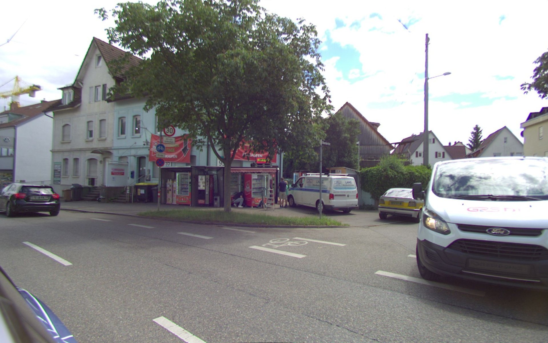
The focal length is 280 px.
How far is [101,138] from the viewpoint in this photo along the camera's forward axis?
23507mm

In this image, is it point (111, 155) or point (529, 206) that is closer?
point (529, 206)

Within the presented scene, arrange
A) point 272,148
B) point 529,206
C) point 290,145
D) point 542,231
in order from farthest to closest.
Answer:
point 272,148
point 290,145
point 529,206
point 542,231

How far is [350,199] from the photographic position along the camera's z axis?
46.6ft

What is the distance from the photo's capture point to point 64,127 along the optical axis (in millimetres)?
26286

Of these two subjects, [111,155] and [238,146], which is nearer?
[238,146]

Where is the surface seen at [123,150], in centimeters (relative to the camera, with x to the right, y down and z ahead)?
(-1130, -148, 2204)

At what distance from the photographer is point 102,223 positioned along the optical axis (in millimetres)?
10696

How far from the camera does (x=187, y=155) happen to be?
1877 centimetres

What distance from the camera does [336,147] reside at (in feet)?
63.5

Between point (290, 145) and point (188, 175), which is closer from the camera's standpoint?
point (290, 145)

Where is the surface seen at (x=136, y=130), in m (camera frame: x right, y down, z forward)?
(-10.27, -2.97, 21.84)

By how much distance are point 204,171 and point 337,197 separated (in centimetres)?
861

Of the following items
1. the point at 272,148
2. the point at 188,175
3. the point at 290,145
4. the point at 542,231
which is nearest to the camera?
the point at 542,231

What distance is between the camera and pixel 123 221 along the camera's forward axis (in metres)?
11.6

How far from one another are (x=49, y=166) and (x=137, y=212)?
26236mm

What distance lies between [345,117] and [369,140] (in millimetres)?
8494

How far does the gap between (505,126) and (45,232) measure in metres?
60.1

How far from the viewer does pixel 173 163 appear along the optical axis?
64.0ft

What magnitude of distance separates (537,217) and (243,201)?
47.1 ft

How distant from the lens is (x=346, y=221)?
12004mm

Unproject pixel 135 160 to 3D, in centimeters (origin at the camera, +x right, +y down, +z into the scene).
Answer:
(-1006, -75, 2137)

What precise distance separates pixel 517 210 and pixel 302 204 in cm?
1262
